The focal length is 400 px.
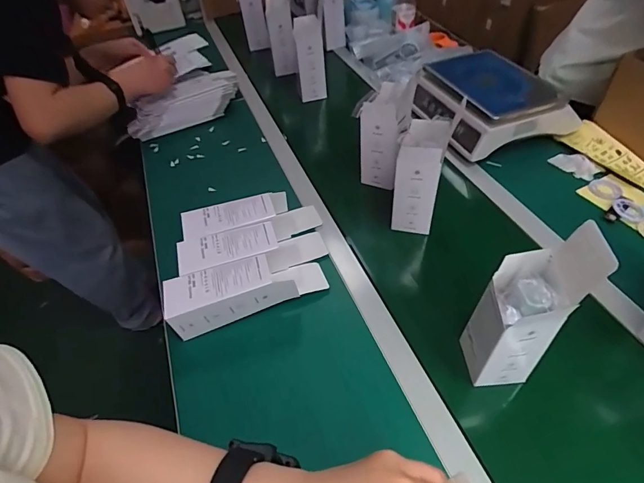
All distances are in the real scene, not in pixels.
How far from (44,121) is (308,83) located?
0.63 metres

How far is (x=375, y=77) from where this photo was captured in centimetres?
113.1

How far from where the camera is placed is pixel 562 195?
2.591 ft

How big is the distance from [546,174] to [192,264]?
727mm

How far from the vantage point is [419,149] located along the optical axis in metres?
0.61

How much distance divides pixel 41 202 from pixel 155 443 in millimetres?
886

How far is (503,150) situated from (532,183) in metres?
0.09

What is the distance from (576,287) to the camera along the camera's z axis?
0.40m

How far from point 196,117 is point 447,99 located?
63.1cm

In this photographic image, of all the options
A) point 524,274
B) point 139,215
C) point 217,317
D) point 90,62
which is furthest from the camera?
point 139,215

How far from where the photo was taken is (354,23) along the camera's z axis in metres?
1.30

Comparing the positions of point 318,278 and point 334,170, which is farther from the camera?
point 334,170

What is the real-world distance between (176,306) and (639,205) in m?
0.83

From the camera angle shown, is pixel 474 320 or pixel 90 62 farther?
pixel 90 62

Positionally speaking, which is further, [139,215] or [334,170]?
[139,215]

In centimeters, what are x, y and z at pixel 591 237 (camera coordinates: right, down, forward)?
(27.4, -0.4, 40.1)

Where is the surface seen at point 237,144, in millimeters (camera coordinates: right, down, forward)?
(-207, -237, 966)

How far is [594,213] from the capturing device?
29.19 inches

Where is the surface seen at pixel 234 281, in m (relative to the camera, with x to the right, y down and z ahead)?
(-0.131, 0.060, 0.590)

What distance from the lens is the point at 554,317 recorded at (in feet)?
1.36

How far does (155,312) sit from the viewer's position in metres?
1.44

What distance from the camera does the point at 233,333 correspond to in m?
0.63

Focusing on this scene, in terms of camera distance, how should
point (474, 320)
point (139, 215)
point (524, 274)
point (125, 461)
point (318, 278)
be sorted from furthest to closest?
point (139, 215) → point (318, 278) → point (474, 320) → point (524, 274) → point (125, 461)
